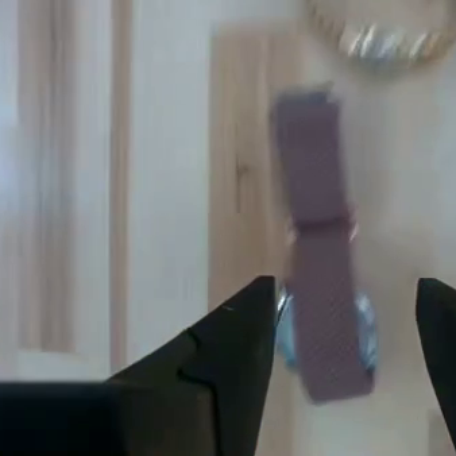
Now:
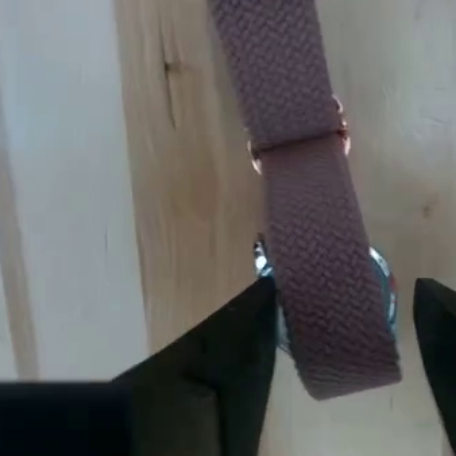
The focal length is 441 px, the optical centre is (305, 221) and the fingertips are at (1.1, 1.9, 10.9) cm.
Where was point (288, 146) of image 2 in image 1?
[315, 228]
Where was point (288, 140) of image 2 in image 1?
[315, 223]
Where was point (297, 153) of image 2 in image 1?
[320, 234]
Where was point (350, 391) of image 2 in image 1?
[339, 400]
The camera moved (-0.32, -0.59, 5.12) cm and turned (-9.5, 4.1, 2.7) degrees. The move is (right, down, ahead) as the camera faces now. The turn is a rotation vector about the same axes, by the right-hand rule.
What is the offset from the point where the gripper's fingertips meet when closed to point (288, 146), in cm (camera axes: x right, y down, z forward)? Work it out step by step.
In image 1: (315, 228)
Lens distortion: small
Corrected for the turn = (315, 228) rotated by (9.5, -4.1, -2.7) degrees = (282, 155)
Disparity in y = 155 − 146 = 9 px, too small to triangulate
Estimated depth ≈ 10.9 cm
Right of the camera = (x − centre x) × depth ÷ focal length = (288 − 305) × 10.9 ÷ 441 = -0.4 cm
Down from the camera = (y − centre y) × depth ÷ focal length = (146 − 221) × 10.9 ÷ 441 = -1.9 cm
Offset = (right, down, depth) − fingertips = (-0.4, -1.9, 10.9) − (1.1, 1.9, 10.9) = (-1.5, -3.8, 0.0) cm
Between the fingers? no
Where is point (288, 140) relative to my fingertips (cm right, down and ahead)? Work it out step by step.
In image 1: (315, 223)
Lens distortion: small
Corrected for the turn = (315, 223) rotated by (9.5, -4.1, -2.7) degrees = (282, 149)
Disparity in y = 149 − 140 = 9 px, too small to triangulate
Estimated depth ≈ 10.9 cm
Right of the camera = (x − centre x) × depth ÷ focal length = (288 − 305) × 10.9 ÷ 441 = -0.4 cm
Down from the camera = (y − centre y) × depth ÷ focal length = (140 − 221) × 10.9 ÷ 441 = -2.0 cm
Offset = (right, down, depth) − fingertips = (-0.4, -2.0, 10.9) − (1.1, 1.9, 10.9) = (-1.5, -3.9, 0.0) cm
Between the fingers? no
